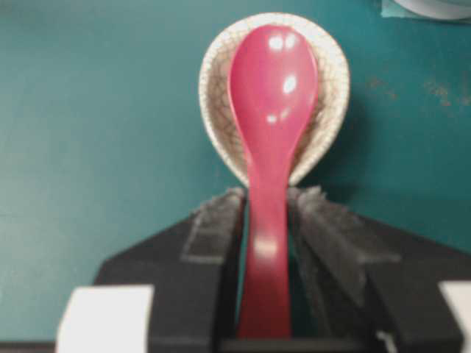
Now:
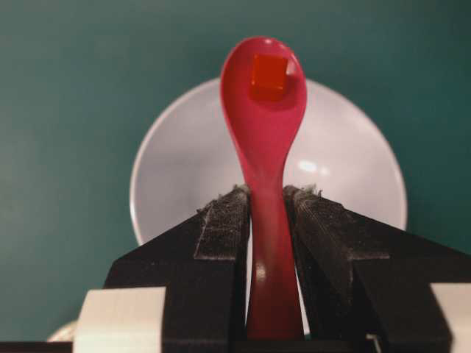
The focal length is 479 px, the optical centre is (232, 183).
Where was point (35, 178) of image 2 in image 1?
out of view
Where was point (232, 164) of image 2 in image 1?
out of view
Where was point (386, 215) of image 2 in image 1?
out of view
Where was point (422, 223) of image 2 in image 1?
out of view
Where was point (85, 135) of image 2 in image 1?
out of view
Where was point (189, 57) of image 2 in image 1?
out of view
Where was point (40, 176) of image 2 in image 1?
out of view
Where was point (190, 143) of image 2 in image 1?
out of view
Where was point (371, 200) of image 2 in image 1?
out of view
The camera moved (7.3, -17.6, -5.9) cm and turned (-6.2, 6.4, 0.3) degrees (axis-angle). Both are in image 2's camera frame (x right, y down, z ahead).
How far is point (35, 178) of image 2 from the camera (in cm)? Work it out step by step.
In image 1: out of view, so can't triangulate
Depth by eye: about 32.3 cm
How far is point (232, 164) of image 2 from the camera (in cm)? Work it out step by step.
In image 1: out of view, so can't triangulate
Depth by eye: about 32.0 cm
